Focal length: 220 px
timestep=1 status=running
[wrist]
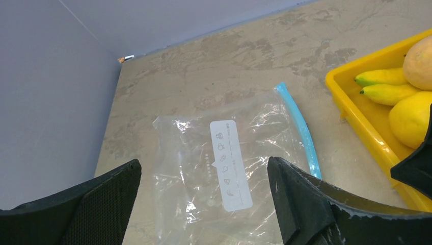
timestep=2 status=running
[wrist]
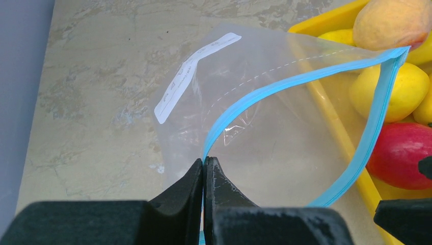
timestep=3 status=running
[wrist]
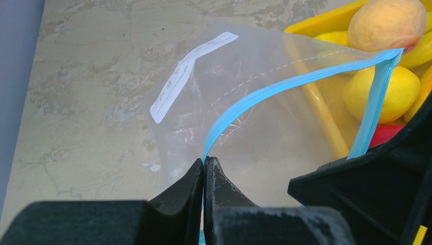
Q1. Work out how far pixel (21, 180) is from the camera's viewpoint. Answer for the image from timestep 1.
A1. 389 millimeters

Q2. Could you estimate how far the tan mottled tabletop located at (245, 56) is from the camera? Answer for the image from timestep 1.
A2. 522 millimeters

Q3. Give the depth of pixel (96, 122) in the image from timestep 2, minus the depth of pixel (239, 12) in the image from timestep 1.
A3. -183 millimeters

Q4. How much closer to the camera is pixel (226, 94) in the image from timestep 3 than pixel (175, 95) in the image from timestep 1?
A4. 179 millimeters

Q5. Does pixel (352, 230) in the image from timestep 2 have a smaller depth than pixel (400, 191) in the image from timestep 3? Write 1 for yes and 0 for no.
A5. 0

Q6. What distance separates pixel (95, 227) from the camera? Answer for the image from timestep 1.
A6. 84 millimeters

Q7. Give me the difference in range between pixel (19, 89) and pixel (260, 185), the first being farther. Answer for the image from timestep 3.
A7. 131 millimeters

